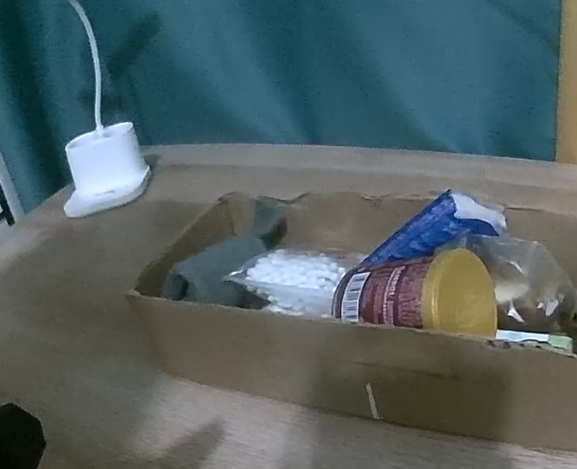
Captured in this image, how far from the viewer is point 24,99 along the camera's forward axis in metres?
0.667

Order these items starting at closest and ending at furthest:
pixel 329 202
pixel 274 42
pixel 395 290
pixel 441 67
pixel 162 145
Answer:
pixel 395 290, pixel 329 202, pixel 441 67, pixel 274 42, pixel 162 145

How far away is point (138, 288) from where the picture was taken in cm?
29.9

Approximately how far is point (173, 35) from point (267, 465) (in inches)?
21.39

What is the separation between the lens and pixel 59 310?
1.416ft

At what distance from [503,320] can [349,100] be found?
0.390 meters

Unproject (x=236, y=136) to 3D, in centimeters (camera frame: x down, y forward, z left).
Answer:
(-12.8, 69.4, 7.1)

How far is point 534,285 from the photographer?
0.246 m

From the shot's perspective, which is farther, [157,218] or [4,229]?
[4,229]

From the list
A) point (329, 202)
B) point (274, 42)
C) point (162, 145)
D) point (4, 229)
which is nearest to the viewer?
point (329, 202)

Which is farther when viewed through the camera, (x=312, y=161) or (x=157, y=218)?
(x=312, y=161)

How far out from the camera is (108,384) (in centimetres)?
33.2

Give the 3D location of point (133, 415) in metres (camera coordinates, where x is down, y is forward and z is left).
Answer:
(0.103, 0.302, 0.098)

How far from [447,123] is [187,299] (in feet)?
1.243

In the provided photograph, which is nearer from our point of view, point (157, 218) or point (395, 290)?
point (395, 290)

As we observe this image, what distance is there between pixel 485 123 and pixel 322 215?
0.279 meters

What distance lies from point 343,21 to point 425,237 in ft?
1.152

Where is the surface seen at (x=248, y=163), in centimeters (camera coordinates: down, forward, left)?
(-8.4, 62.8, 4.9)

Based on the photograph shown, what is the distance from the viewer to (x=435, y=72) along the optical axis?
524 millimetres

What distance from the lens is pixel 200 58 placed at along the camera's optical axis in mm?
637

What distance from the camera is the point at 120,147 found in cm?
60.7

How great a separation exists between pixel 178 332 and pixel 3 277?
35.5 centimetres

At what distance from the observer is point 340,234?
346 mm
